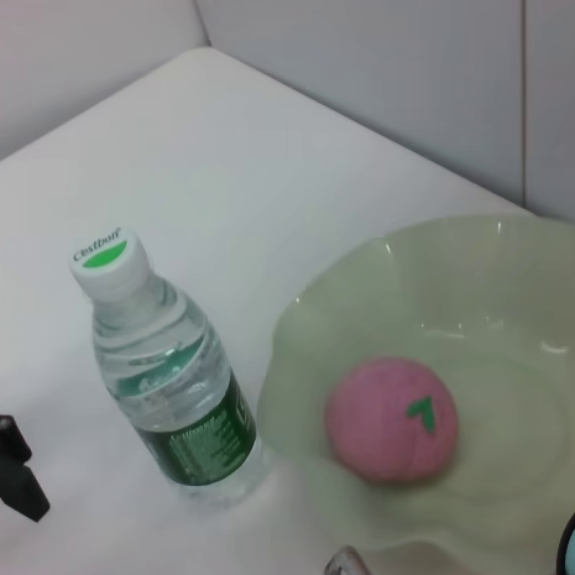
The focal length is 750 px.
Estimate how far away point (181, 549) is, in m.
0.410
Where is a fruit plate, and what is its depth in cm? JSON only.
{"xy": [523, 273], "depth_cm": 42.8}
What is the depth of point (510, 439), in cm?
39.9
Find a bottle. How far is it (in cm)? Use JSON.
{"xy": [166, 372], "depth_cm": 34.1}
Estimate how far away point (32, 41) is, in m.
0.718
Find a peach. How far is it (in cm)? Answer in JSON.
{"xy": [393, 419], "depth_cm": 36.6}
